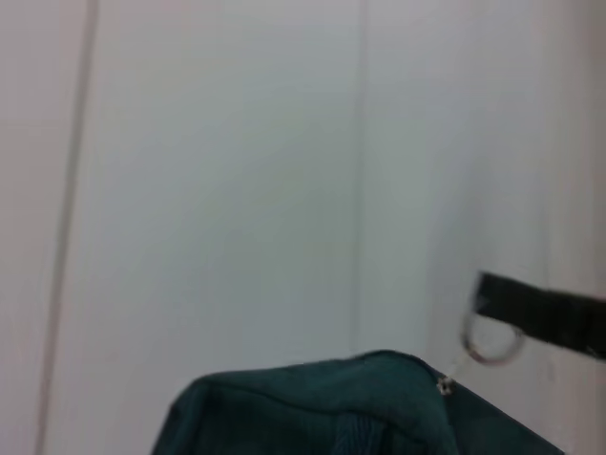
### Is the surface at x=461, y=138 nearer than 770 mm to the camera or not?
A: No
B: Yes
A

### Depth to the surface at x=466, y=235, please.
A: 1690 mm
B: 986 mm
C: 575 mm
B

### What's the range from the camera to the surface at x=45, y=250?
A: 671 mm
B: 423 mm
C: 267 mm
B

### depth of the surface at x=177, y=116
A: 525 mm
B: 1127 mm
A

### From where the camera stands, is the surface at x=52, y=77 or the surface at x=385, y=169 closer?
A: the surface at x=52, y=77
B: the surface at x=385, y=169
A

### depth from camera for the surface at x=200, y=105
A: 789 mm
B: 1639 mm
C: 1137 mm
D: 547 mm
D

